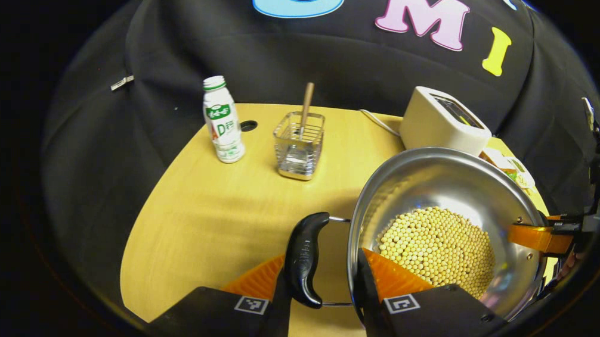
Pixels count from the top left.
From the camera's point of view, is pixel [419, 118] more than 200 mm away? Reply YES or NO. YES.
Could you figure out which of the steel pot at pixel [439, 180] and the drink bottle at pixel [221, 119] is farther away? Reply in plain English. Between the steel pot at pixel [439, 180] and the drink bottle at pixel [221, 119], the greater distance from the camera belongs to the drink bottle.
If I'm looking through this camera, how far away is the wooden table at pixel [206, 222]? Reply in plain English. The photo places the wooden table at pixel [206, 222] at a depth of 285 mm.
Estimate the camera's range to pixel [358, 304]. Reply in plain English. The z-distance from the camera to pixel [358, 304] is 80 mm.
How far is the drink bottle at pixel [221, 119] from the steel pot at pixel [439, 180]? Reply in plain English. Going straight from the drink bottle at pixel [221, 119] to the steel pot at pixel [439, 180] covers 349 mm.
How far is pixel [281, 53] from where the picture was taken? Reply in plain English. The distance between the lens and pixel [281, 53] is 511 mm.
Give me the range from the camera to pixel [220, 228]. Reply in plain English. From the viewpoint of this photo, pixel [220, 228] is 278 mm away.
